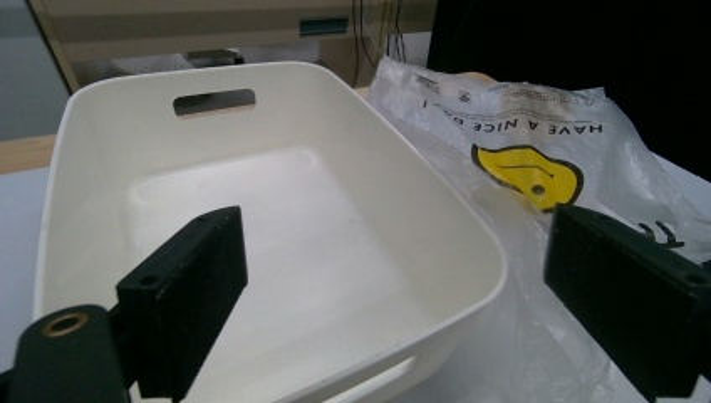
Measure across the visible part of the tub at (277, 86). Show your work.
Physical size ≈ 21.5 cm
Edges: (42, 232), (490, 232)
Apparent size = 490 - 42 = 448 px
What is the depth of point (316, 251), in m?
0.289
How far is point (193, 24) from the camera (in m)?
1.259
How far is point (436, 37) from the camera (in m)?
1.470
